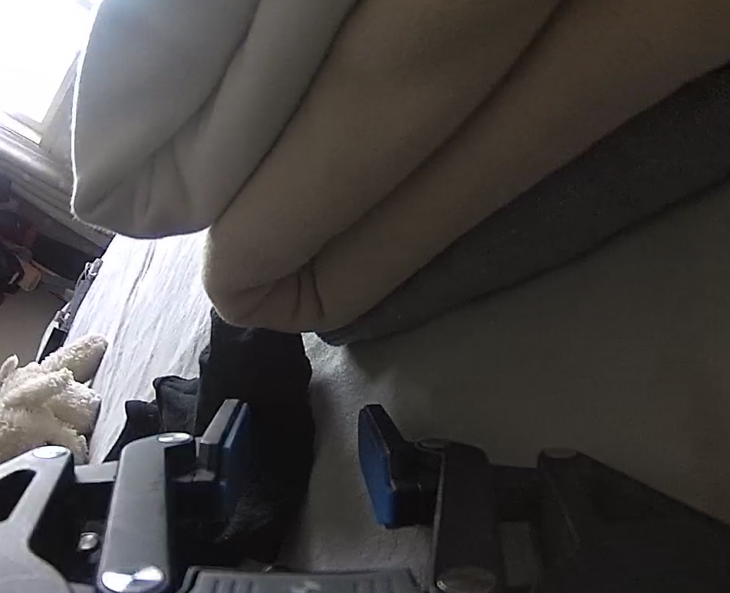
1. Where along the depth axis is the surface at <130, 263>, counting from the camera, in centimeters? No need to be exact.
About 88 centimeters.
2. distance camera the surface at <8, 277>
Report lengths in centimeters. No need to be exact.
About 216 centimeters.
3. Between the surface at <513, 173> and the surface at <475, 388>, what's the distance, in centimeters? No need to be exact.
About 6 centimeters.
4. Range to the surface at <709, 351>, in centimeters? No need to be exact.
About 10 centimeters.
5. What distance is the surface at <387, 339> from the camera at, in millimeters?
About 195 millimeters.
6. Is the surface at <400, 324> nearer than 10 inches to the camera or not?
Yes.
